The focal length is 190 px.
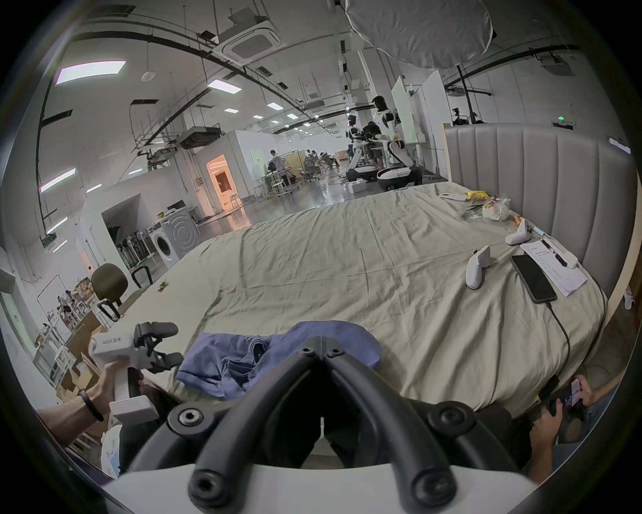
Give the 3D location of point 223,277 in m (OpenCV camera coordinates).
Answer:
(-0.383, 0.081, 0.677)

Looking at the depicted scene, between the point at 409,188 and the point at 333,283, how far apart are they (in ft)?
2.977

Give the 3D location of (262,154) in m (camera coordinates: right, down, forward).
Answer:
(-2.407, -4.215, 6.834)

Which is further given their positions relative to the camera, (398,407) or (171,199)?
(171,199)

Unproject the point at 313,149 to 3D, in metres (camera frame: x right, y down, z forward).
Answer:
(-0.310, -4.119, 6.518)

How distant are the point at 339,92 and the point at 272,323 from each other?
850.7 centimetres

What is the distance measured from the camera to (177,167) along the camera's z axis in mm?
5791

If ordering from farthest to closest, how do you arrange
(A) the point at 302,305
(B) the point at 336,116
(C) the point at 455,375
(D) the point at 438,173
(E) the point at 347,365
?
(B) the point at 336,116 → (D) the point at 438,173 → (A) the point at 302,305 → (C) the point at 455,375 → (E) the point at 347,365

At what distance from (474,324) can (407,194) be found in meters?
0.868

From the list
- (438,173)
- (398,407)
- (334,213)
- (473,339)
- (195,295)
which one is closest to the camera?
(398,407)

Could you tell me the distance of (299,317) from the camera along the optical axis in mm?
408

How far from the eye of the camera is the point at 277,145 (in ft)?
21.727

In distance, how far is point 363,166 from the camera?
3780 mm

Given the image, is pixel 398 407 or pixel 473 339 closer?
pixel 398 407

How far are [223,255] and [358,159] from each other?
378.3 cm

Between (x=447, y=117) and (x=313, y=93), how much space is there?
6472mm

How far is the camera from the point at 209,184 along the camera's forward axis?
21.868 ft

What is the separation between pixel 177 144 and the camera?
204.37 inches

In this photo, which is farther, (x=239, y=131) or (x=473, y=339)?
(x=239, y=131)

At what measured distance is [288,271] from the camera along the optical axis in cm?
59.2

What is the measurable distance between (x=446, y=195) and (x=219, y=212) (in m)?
8.069

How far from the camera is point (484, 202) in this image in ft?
1.938

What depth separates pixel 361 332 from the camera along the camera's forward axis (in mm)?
256
